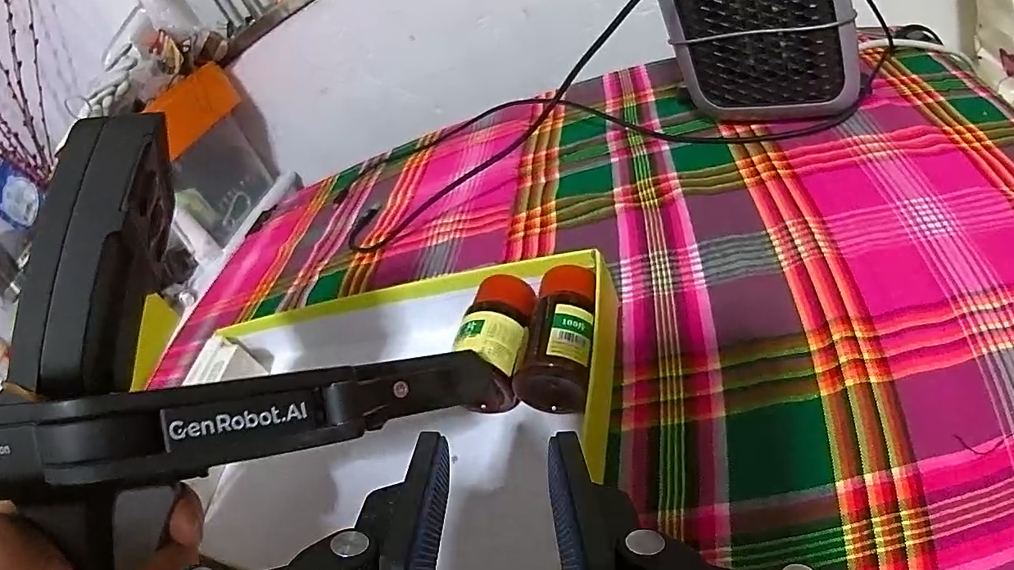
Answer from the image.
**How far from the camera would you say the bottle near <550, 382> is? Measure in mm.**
180 mm

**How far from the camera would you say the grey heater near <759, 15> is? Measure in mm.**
220 mm

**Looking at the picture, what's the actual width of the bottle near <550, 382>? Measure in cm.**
2.4 cm

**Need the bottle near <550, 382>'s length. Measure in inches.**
2.4 in

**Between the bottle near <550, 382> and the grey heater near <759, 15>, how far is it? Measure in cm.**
23.4 cm

